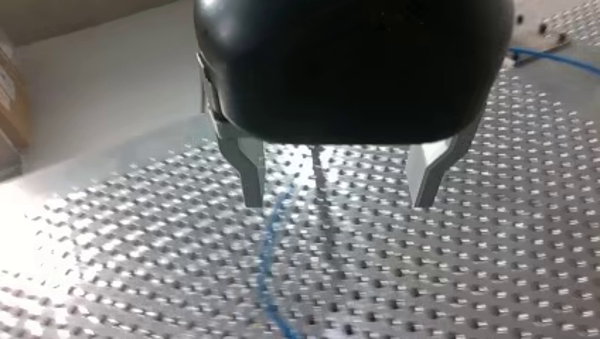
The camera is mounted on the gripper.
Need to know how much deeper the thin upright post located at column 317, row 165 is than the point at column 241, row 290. ~9.0 cm
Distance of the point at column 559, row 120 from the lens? ~44.9 cm
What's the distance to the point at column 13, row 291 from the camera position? ~35.7 cm
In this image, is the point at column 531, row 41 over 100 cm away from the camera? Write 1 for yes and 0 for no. 0
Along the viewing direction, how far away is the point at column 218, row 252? ~36.9 cm
